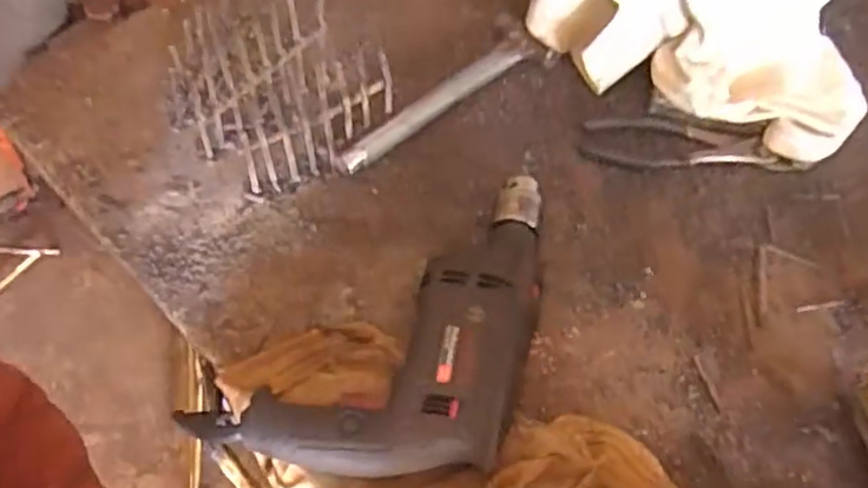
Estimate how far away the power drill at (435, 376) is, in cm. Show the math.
Endpoints: (186, 432), (539, 185)
True span ≈ 30.9 cm
Span in the image = √((539 - 186)² + (432 - 185)²) = 431 px
Focal length ≈ 730 px
Depth = focal length · true span / span in the image = 730 · 30.9 / 431 = 52.3 cm
